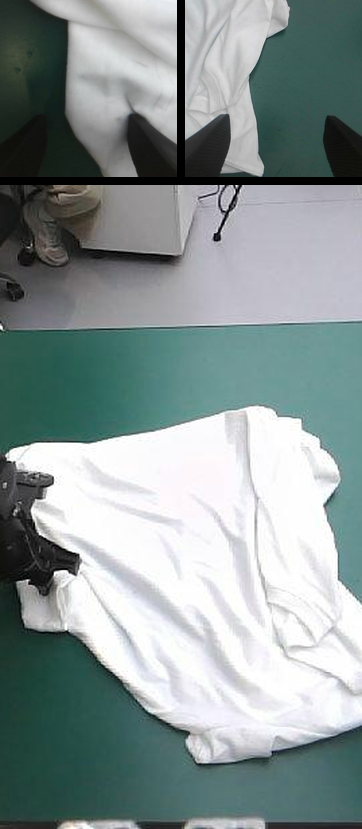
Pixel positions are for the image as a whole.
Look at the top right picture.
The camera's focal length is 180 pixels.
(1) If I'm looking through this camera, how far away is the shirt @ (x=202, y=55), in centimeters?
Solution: Roughly 36.0 cm.
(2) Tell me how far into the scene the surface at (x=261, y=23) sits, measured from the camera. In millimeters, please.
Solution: Roughly 386 mm.
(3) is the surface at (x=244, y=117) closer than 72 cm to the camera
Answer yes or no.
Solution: Yes.
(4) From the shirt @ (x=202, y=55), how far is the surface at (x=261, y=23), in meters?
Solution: Roughly 0.138 m.
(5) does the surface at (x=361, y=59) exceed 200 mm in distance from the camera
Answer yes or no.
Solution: Yes.
